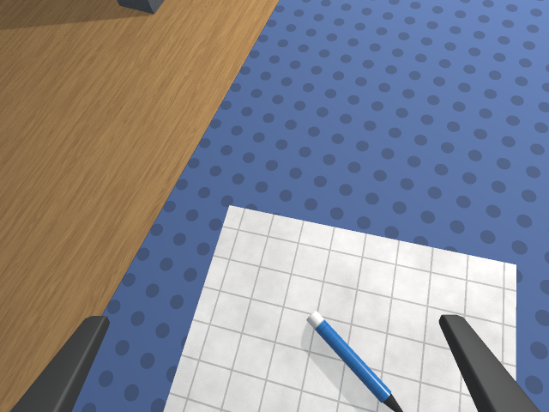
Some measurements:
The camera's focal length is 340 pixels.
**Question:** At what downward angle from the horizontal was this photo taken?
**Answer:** 67 degrees

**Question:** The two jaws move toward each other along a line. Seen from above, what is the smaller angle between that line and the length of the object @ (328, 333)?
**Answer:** 48 degrees

